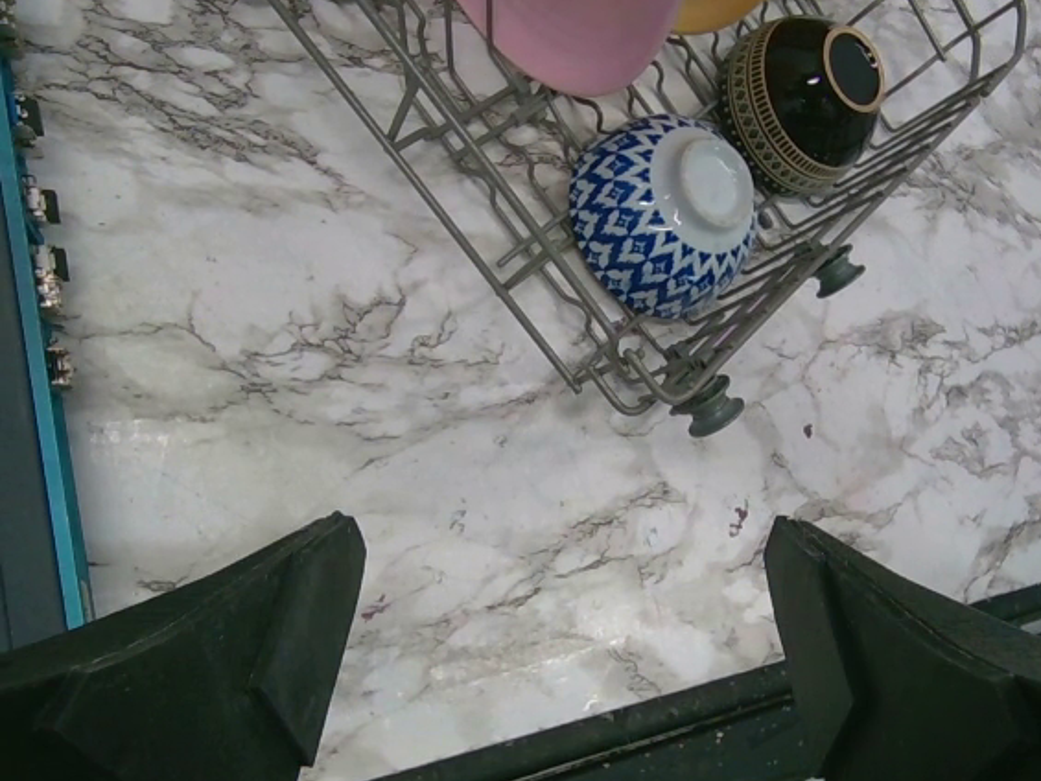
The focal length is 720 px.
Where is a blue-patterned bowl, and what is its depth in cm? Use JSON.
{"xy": [660, 196], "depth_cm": 37.0}
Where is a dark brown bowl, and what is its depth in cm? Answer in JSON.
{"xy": [800, 78], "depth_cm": 42.3}
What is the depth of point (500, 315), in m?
0.382
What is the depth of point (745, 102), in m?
0.440
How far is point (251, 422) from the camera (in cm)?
32.0
